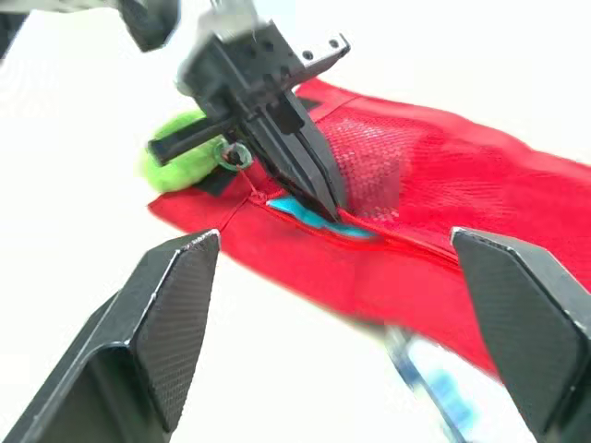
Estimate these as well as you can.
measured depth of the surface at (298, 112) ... 20.1 centimeters.
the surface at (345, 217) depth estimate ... 20.4 centimeters.
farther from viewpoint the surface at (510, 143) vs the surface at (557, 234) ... The surface at (510, 143).
